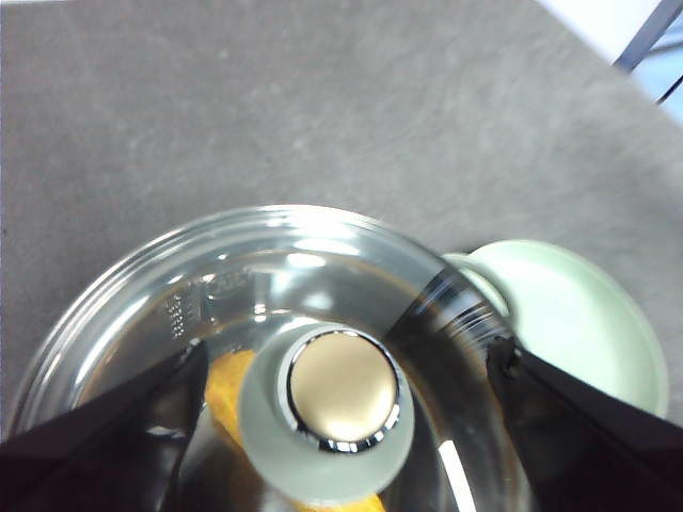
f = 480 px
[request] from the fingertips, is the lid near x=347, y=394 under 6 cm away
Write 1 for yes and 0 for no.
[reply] 1
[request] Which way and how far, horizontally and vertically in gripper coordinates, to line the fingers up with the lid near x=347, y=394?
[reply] 0.1 cm to the left, 3.6 cm down
